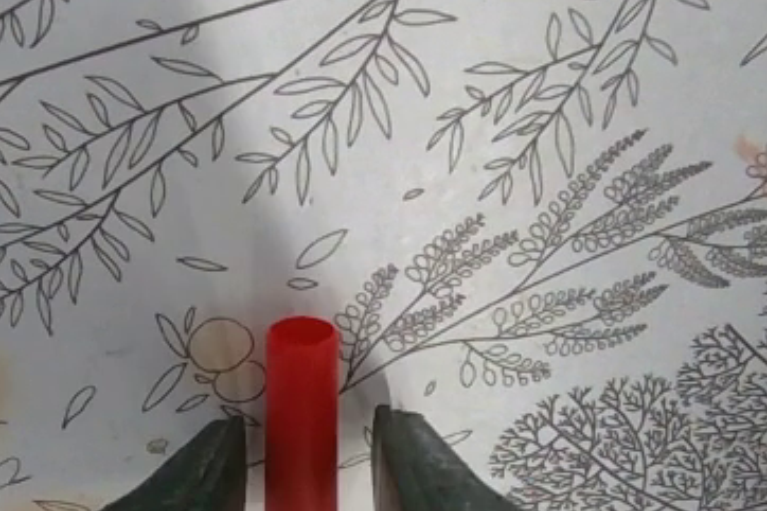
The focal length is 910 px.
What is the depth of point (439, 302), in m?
0.15
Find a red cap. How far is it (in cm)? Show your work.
Location: (299, 456)
Edge pixels: (265, 447), (337, 447)
Apparent size = 337 − 265 = 72 px
Actual size ≈ 1.1 cm
Depth = focal length × actual size ÷ apparent size = 910 × 1.1 ÷ 72 = 13.9 cm
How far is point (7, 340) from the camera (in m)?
0.14
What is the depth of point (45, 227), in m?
0.13
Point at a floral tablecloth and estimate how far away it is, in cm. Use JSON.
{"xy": [687, 54], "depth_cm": 13.7}
